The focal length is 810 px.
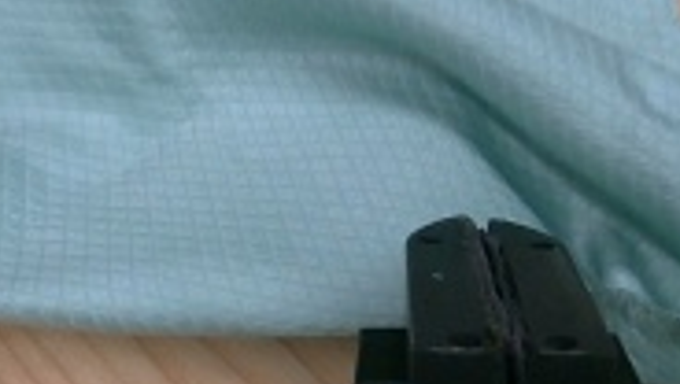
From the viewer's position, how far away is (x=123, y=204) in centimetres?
11.8

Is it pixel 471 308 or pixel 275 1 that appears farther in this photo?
pixel 275 1

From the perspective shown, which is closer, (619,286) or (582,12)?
(619,286)

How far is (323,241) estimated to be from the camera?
0.355 feet

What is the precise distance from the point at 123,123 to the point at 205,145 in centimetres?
1.5

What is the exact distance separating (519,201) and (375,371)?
0.05 meters

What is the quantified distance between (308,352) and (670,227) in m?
0.05

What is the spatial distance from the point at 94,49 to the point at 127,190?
27 mm

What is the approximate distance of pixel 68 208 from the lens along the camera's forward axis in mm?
118

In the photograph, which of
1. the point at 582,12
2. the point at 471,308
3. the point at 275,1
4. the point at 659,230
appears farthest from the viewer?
the point at 582,12

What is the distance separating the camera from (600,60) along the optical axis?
0.387 ft

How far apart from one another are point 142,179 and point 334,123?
0.03 m

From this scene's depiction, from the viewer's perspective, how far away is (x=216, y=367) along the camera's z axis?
0.12m

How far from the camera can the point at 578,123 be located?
0.11 meters

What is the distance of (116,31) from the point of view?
0.13 m

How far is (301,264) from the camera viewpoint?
4.21 inches

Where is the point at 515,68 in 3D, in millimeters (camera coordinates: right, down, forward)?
(25, -18, 115)

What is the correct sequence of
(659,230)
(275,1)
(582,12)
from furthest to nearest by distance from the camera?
(582,12) > (275,1) > (659,230)

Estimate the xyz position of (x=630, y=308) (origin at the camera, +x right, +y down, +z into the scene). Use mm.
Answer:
(41, 17, 110)

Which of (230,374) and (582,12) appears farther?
(582,12)

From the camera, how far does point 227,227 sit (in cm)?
11.3

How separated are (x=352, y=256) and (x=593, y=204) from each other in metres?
0.04

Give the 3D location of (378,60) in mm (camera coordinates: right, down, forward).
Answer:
(6, -20, 126)
